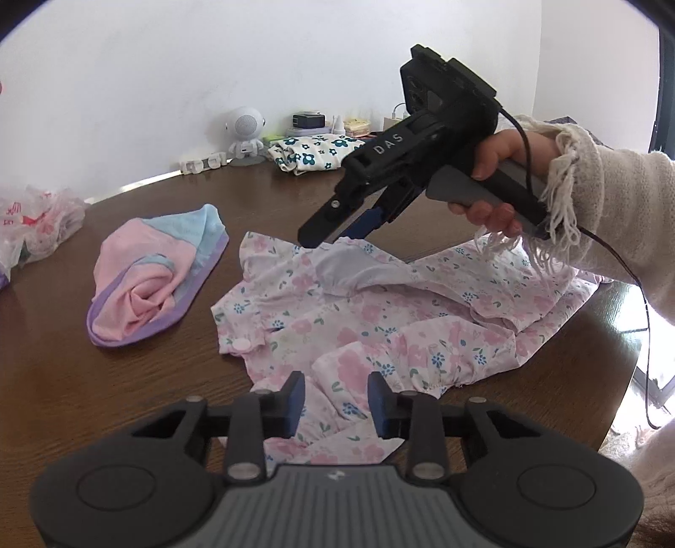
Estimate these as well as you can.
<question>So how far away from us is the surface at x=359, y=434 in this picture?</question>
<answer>Roughly 0.175m.</answer>
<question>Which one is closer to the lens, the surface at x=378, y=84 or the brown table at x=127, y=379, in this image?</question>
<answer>The brown table at x=127, y=379.</answer>
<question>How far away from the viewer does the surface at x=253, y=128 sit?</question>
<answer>Roughly 0.570m.</answer>
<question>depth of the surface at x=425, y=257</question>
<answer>Roughly 0.310m.</answer>
